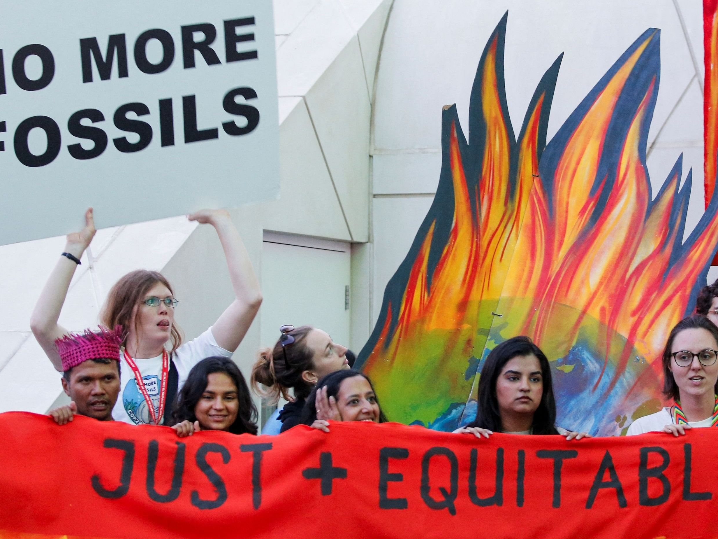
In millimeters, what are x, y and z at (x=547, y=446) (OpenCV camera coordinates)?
(639, 597, 3306)

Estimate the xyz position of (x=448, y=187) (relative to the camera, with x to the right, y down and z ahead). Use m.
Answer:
(0.60, -0.55, 6.52)

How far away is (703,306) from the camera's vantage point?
4268 mm

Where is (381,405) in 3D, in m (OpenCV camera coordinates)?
(0.14, 0.85, 6.20)

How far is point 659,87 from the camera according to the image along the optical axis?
6.84 metres

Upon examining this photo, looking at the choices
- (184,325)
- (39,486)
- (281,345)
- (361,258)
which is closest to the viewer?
(39,486)

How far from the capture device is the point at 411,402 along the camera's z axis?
6200mm

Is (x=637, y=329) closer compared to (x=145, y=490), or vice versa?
(x=145, y=490)

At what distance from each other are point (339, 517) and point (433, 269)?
3.37m

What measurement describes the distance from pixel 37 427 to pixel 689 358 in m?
2.20

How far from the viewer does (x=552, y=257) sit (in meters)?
5.99

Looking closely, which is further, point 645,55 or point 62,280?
point 645,55

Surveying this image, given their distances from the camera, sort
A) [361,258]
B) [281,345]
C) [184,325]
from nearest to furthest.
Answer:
[281,345]
[184,325]
[361,258]

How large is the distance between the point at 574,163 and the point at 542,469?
3.14 m

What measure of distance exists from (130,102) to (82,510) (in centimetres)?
144

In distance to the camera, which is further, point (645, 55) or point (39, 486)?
point (645, 55)

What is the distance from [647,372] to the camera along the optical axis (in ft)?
18.4

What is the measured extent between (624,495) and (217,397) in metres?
1.41

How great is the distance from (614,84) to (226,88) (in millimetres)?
3301

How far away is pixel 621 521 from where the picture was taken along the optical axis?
128 inches

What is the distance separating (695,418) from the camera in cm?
343

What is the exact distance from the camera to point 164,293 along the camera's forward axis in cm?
371

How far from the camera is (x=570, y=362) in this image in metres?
5.86
